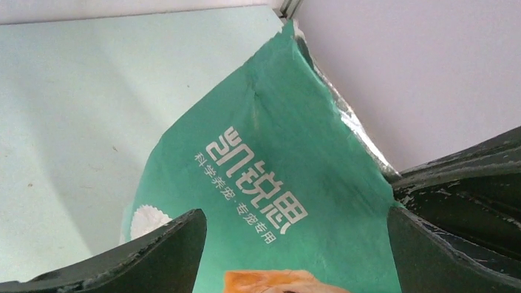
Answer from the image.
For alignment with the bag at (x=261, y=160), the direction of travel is left.
